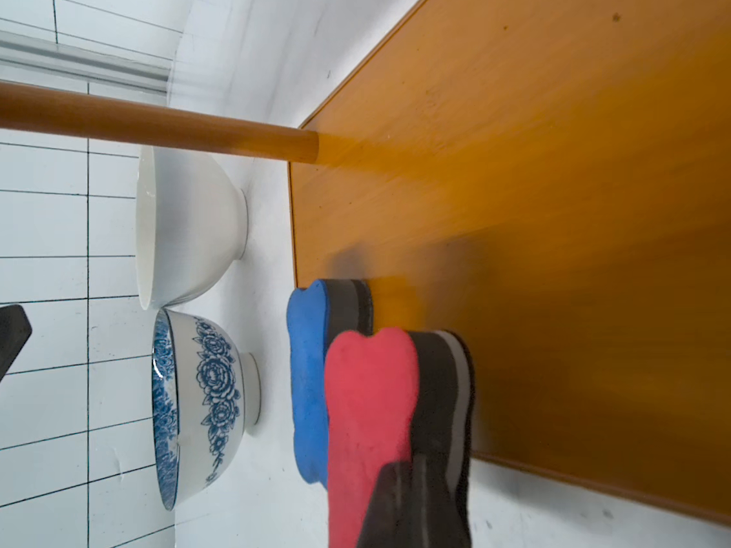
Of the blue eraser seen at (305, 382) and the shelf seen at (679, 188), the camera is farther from the blue eraser.
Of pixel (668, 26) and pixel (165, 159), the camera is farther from pixel (165, 159).
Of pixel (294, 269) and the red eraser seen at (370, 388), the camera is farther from pixel (294, 269).
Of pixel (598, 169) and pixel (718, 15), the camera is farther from pixel (598, 169).
